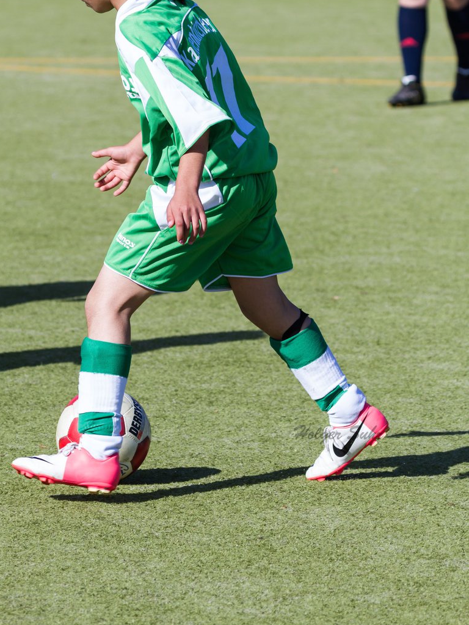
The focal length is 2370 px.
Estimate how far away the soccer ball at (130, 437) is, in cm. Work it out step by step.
Edge pixels: (55, 437), (151, 437)
True size ≈ 25.8 cm
Size in pixels = 151 − 55 = 96 px
Distance = focal length × true size / size in pixels = 2370 × 25.8 / 96 = 636.9 cm
